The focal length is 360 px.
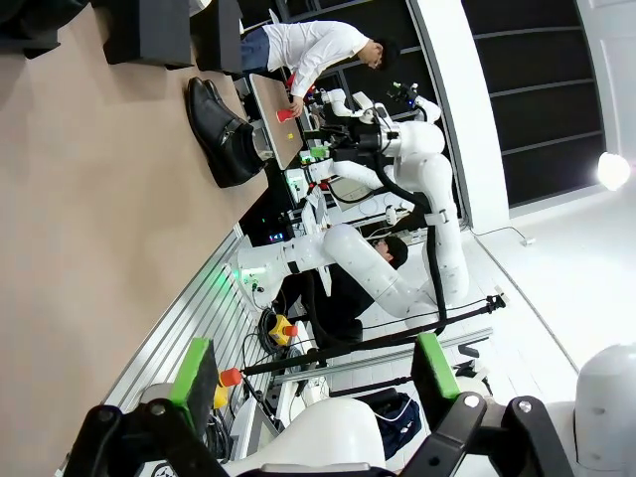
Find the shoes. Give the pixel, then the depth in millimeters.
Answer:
[224,130], 747 millimeters

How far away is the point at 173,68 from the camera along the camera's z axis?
2.197 ft

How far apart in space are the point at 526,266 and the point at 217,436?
321.6 cm

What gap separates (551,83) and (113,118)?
4.306 metres

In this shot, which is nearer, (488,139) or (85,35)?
(85,35)

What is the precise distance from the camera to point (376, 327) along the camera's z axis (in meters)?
2.829

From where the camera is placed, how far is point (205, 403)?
0.117m

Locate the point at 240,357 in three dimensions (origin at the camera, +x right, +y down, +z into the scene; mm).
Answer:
(-213, 316, 958)

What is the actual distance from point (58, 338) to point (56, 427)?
3.63 inches

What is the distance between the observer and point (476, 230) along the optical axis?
3.846 metres

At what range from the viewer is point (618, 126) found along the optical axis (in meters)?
2.889

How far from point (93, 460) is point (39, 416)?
0.279 meters

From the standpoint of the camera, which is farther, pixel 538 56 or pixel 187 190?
pixel 538 56

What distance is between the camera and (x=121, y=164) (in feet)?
1.531

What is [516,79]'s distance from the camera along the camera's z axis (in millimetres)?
3242

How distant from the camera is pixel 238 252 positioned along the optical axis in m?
1.116

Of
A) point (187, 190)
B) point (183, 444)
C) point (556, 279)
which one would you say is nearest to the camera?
point (183, 444)

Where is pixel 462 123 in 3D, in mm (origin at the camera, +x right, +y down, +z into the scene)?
(1534, -1270, 3455)
